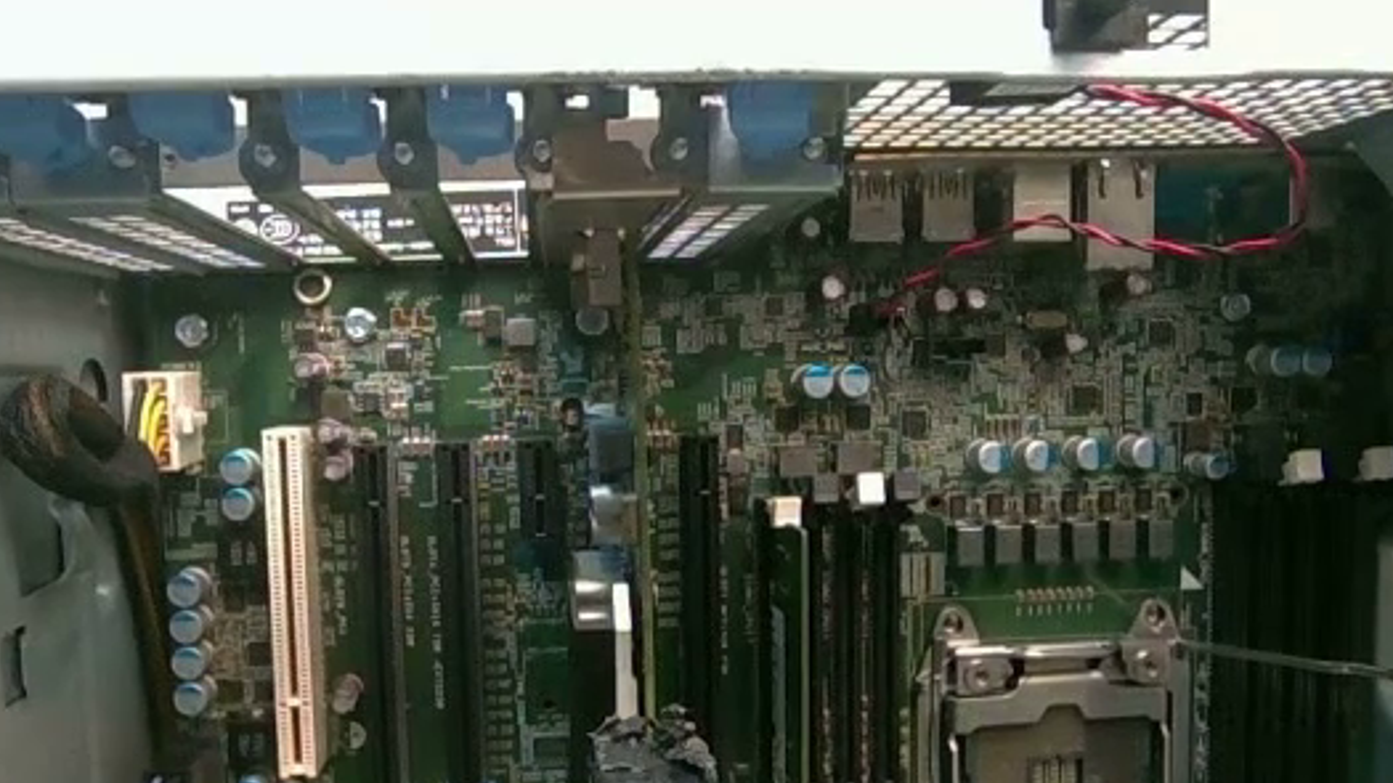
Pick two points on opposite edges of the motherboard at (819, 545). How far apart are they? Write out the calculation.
True size ≈ 27.5 cm
Endpoints: (167, 527), (1214, 557)
Size in the image = √((1214 − 167)² + (557 − 527)²) = 1047 px
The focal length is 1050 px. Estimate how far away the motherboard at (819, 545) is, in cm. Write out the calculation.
Distance from the camera = focal length × true size / size in the image = 1050 × 27.5 / 1047 = 27.6 cm
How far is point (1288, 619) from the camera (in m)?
0.280
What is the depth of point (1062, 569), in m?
0.277
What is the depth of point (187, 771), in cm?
24.6
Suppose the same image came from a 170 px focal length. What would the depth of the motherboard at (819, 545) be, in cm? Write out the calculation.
Distance from the camera = focal length × true size / size in the image = 170 × 27.5 / 1047 = 4.5 cm
